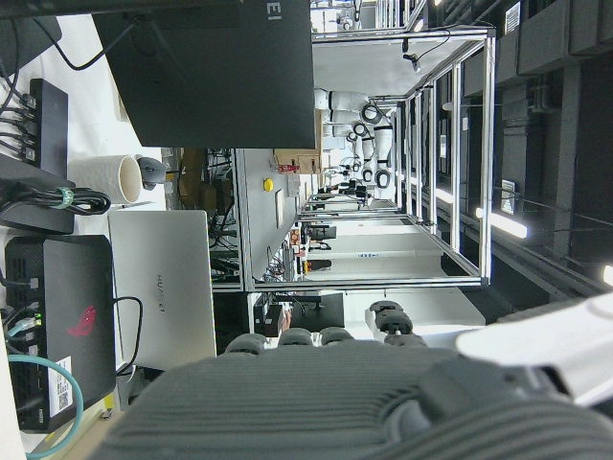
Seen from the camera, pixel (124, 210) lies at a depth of 82.6 cm.
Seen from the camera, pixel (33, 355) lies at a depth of 61.1 cm.
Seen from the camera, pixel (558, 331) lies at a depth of 10.6 cm.
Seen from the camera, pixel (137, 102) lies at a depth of 76.3 cm.
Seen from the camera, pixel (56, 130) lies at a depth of 67.7 cm.
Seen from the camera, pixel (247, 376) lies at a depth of 9.6 cm.
